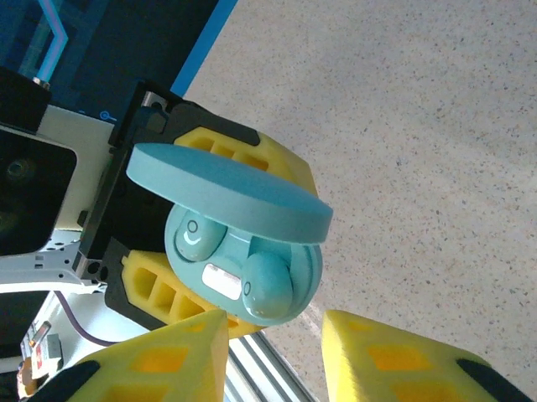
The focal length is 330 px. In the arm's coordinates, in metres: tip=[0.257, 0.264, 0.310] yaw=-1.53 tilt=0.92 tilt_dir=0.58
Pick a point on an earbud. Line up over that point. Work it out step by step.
Earbud: at (267, 286)
Spot straight below the gripper: (441, 307)
Offset right in the image ~ -0.005 m
Offset up in the image ~ 0.011 m
Image right, in the arm's axes = (cos(yaw), sin(yaw)) = (cos(-1.53), sin(-1.53)) = (0.041, -0.999)
Image up, in the arm's axes = (-sin(yaw), cos(yaw)) = (0.999, 0.041)
Move = offset right * image right + offset up * image up = -0.005 * (0.041, -0.999) + 0.011 * (0.999, 0.041) = (0.011, 0.005) m
Goal = tip + move = (0.257, 0.264) + (0.011, 0.005) = (0.268, 0.269) m
Length of the move = sqrt(0.011**2 + 0.005**2) = 0.012 m
Already lined up (within 0.02 m)? 0.012 < 0.02, so yes
